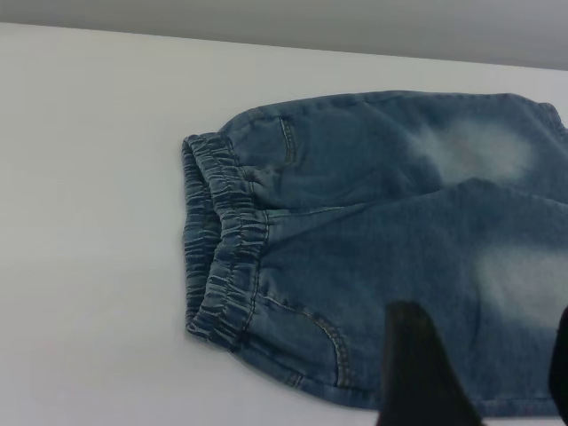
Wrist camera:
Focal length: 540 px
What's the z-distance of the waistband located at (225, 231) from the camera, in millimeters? Its depth is about 474 millimeters.
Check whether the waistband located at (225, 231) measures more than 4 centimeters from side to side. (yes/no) yes
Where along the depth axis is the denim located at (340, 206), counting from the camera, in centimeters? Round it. 53 centimeters or so.
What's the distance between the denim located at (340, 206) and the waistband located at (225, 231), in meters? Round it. About 0.12 meters, straight-line.
